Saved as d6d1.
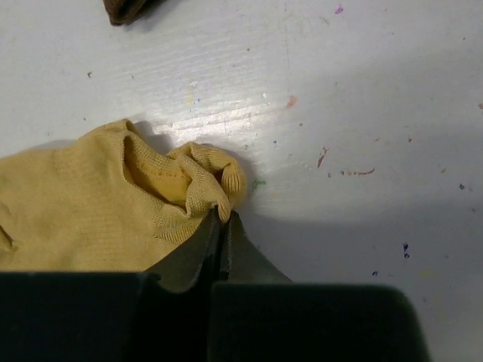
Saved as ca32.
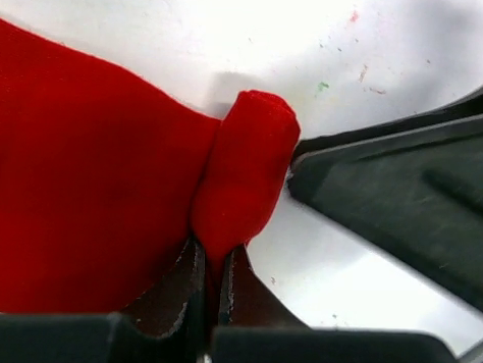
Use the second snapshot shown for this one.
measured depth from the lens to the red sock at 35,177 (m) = 0.116
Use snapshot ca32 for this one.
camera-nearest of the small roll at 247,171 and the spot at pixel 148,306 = spot at pixel 148,306
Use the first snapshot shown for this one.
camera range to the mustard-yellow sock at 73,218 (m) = 0.175
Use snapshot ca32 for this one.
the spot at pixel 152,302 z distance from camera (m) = 0.084
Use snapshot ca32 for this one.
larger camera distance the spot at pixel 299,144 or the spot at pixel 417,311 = spot at pixel 417,311
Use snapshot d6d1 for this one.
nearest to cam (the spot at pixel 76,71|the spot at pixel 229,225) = spot at pixel 229,225
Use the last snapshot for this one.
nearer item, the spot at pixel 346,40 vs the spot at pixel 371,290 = spot at pixel 346,40
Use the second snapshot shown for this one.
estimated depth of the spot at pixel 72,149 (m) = 0.121
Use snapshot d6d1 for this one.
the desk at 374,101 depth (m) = 0.134
